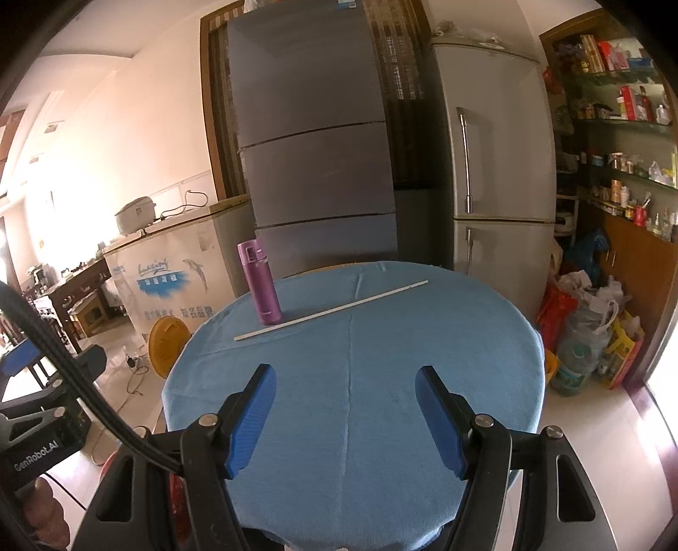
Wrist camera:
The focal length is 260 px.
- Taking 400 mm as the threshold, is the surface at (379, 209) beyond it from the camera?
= yes
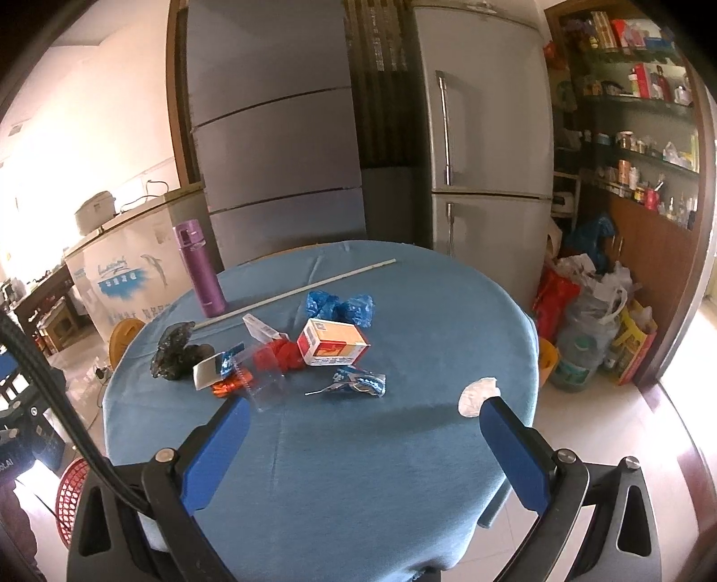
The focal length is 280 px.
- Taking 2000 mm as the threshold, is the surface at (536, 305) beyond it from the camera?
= no
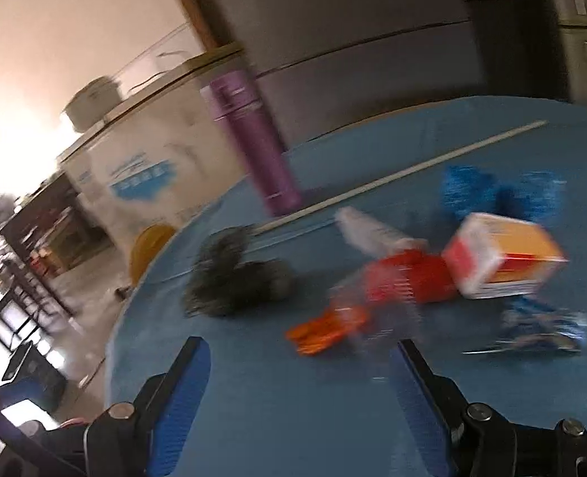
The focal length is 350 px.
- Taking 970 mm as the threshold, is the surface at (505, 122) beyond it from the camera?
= no
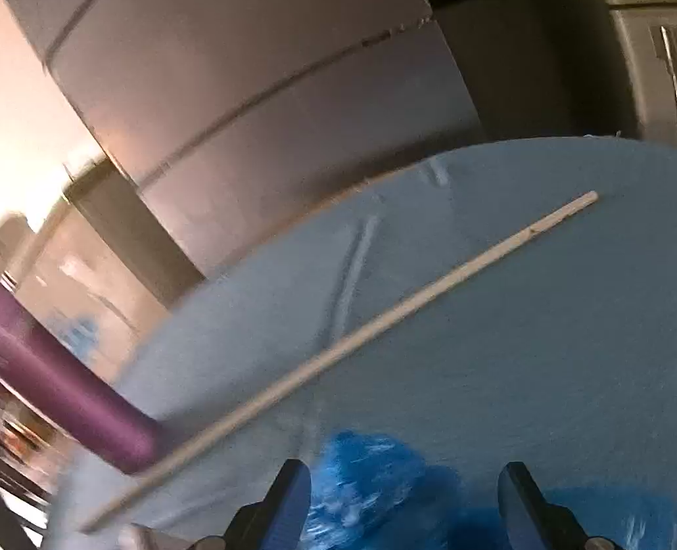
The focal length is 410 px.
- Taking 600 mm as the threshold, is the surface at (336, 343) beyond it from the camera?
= no
